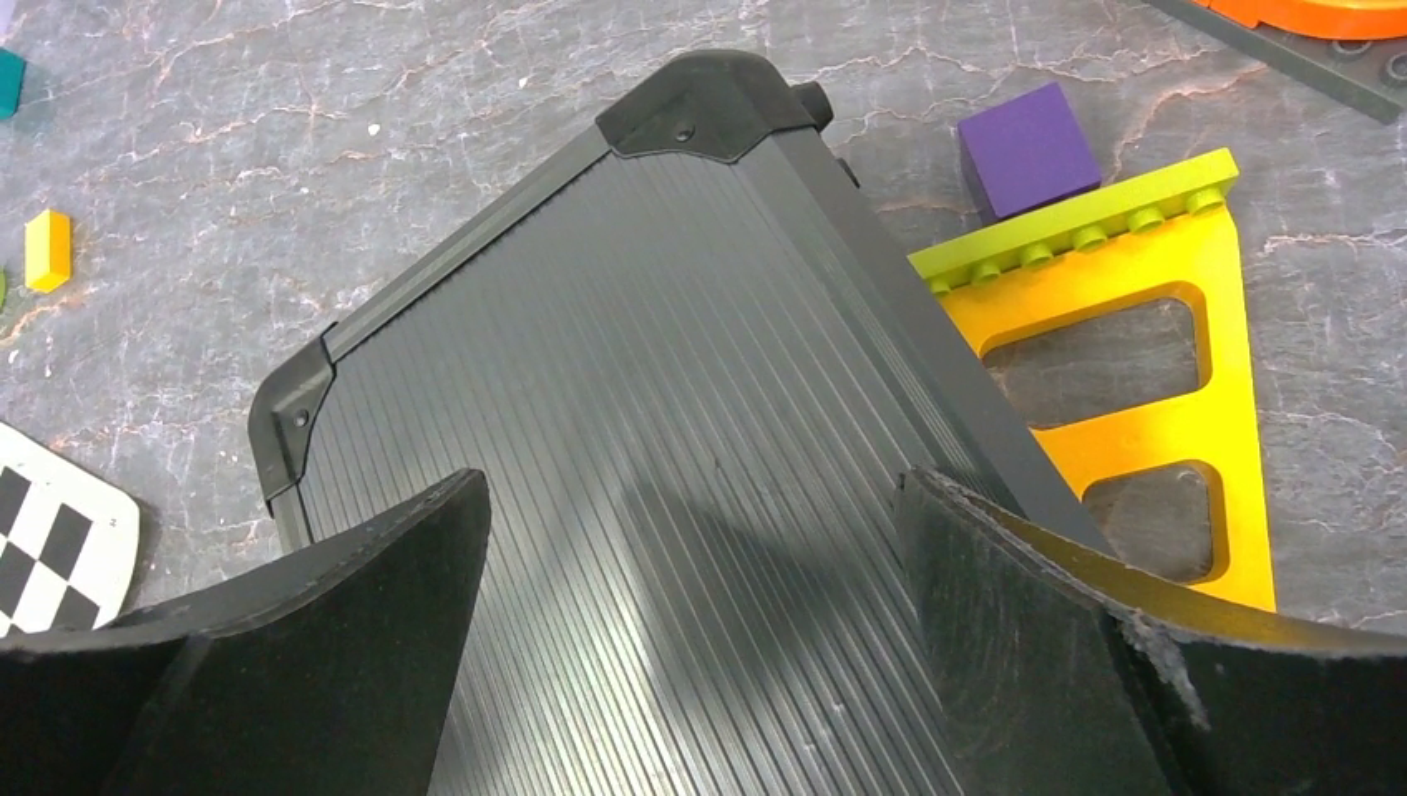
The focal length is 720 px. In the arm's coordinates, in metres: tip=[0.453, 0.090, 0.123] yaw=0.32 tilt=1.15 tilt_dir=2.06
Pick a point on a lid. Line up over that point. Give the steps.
Lid: pixel (664, 334)
Spot straight below the gripper: (726, 491)
Error right in the picture ~ -0.016 m
Error up in the picture ~ 0.040 m
Picture right, in the arm's axes = (cos(yaw), sin(yaw)) = (cos(0.32), sin(0.32)) = (0.949, 0.315)
Picture up, in the arm's axes = (-sin(yaw), cos(yaw)) = (-0.315, 0.949)
Move = error right * picture right + error up * picture up = -0.016 * (0.949, 0.315) + 0.040 * (-0.315, 0.949) = (-0.028, 0.033) m
Target = tip + move = (0.453, 0.090) + (-0.028, 0.033) = (0.425, 0.123) m
Distance to move = sqrt((-0.028)**2 + 0.033**2) = 0.043 m
Lined up before moving (within 0.02 m)? 0.043 >= 0.02, so no
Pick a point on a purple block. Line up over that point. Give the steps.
Purple block: pixel (1024, 151)
Spot straight below the gripper: (726, 491)
Error right in the picture ~ 0.078 m
Error up in the picture ~ 0.109 m
Picture right, in the arm's axes = (cos(yaw), sin(yaw)) = (cos(0.32), sin(0.32)) = (0.949, 0.315)
Picture up, in the arm's axes = (-sin(yaw), cos(yaw)) = (-0.315, 0.949)
Move = error right * picture right + error up * picture up = 0.078 * (0.949, 0.315) + 0.109 * (-0.315, 0.949) = (0.040, 0.128) m
Target = tip + move = (0.453, 0.090) + (0.040, 0.128) = (0.493, 0.218) m
Distance to move = sqrt(0.040**2 + 0.128**2) = 0.134 m
Lined up before moving (within 0.02 m)? 0.134 >= 0.02, so no
